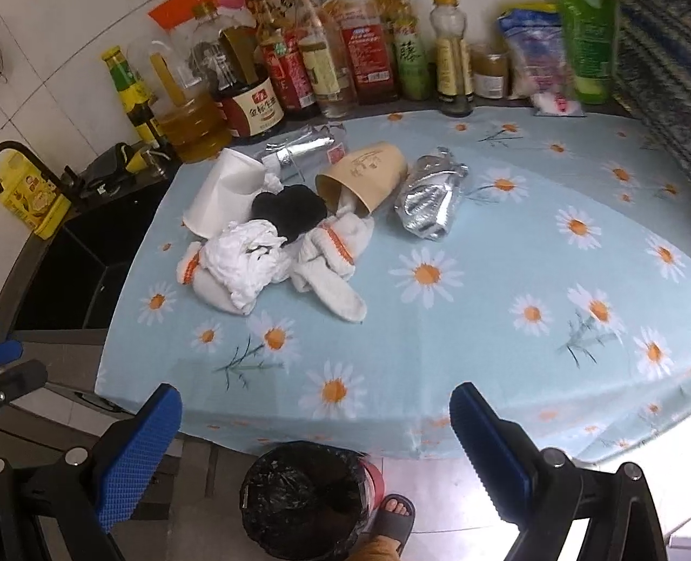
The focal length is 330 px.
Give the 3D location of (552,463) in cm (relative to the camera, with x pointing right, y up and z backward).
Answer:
(5.5, -4.6, -6.4)

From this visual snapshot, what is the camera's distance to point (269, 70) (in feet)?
1.415

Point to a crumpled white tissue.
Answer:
[246,263]

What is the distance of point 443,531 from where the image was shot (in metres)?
0.774

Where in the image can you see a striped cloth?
(684, 63)

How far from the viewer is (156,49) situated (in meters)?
0.348

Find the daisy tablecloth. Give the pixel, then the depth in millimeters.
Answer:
[478,328], 255 millimeters

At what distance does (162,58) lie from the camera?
0.357 m

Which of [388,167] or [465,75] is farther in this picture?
[465,75]

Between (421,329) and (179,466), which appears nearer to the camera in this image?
(421,329)

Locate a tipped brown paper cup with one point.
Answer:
(365, 182)

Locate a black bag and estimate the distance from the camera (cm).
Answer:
(306, 501), 59.8 cm

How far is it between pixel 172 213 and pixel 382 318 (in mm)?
356

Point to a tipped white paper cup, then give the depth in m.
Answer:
(222,193), 0.311 m

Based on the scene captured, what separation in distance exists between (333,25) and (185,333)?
0.454 meters

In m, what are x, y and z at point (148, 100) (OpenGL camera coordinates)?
(-0.322, 0.314, -0.429)

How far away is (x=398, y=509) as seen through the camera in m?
0.823

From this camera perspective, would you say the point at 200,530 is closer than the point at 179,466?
Yes

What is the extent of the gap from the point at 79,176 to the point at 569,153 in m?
0.985

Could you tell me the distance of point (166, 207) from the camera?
1.492ft

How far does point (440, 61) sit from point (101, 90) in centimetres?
63.0

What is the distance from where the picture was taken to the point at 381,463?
3.093ft

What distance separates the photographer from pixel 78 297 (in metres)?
0.616
